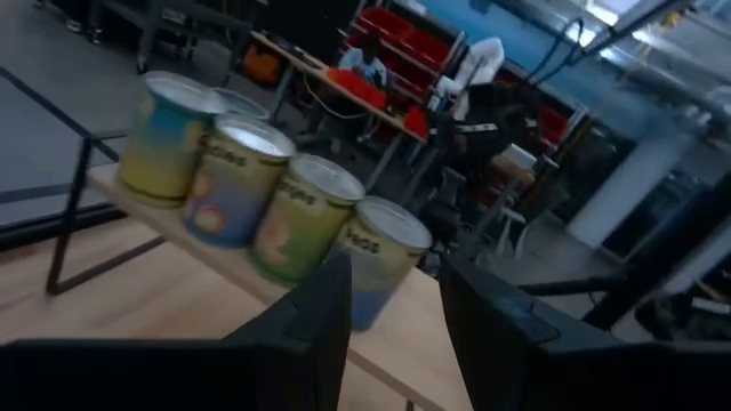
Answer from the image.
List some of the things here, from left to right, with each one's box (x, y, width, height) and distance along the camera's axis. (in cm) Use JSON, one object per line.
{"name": "wooden desk", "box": [88, 164, 383, 247], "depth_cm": 32.9}
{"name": "colorful tin can", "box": [119, 72, 107, 136], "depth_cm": 30.0}
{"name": "colorful tin can", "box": [183, 114, 113, 133], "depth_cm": 28.4}
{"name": "colorful tin can", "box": [214, 88, 56, 34], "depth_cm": 37.7}
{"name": "orange bag", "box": [242, 43, 41, 43], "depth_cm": 413.0}
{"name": "colorful tin can", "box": [251, 154, 113, 129], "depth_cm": 28.1}
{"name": "red plastic bin", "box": [327, 68, 31, 22], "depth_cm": 320.7}
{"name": "red plastic bin", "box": [358, 7, 54, 36], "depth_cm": 438.0}
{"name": "red plastic bin", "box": [367, 87, 19, 23], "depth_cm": 318.6}
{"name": "red plastic bin", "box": [400, 29, 49, 42], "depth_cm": 431.9}
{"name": "white stool", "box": [496, 207, 31, 52], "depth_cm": 321.7}

